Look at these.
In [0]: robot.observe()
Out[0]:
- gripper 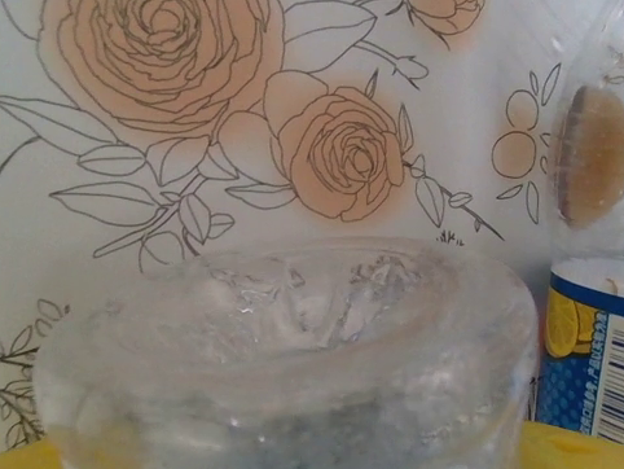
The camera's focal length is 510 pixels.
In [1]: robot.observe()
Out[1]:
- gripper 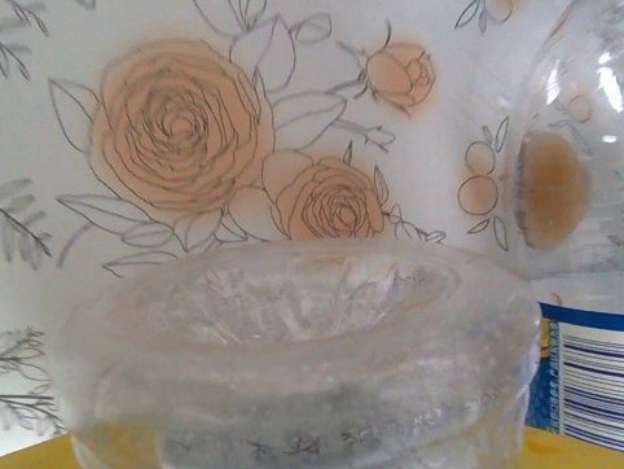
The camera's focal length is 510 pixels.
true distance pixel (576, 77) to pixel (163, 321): 13.3 centimetres
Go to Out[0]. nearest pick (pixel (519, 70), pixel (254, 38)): pixel (254, 38)
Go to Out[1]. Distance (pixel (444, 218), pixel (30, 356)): 10.7 centimetres
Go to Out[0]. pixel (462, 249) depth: 11.8 centimetres
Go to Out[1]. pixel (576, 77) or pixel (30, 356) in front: pixel (30, 356)
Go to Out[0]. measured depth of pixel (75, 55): 8.5 centimetres
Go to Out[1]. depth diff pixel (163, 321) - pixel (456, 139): -3.1 centimetres
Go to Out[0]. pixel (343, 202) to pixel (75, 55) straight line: 5.6 centimetres
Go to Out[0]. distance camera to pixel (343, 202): 10.6 centimetres
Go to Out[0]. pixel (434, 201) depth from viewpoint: 11.3 centimetres
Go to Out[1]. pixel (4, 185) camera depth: 10.6 centimetres
